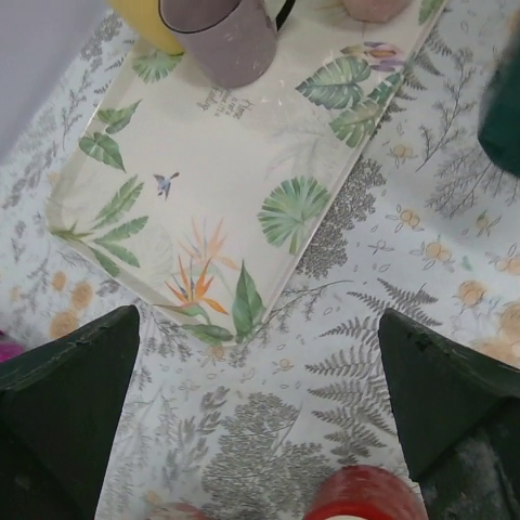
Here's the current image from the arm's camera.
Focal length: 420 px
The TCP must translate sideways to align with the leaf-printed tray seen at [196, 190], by 0.065 m left.
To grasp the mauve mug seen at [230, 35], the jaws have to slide left.
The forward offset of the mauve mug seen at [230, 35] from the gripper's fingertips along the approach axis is 0.304 m.
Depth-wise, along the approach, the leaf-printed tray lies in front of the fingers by 0.252 m.
